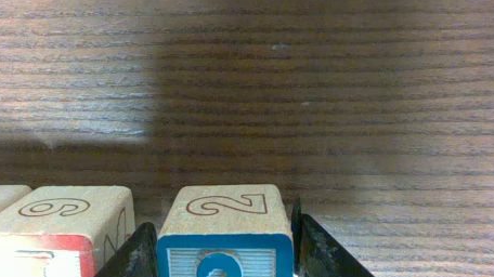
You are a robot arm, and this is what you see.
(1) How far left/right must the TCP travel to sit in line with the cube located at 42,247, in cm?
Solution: 3.9 centimeters left
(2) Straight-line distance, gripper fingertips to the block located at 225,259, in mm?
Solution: Approximately 19 millimeters
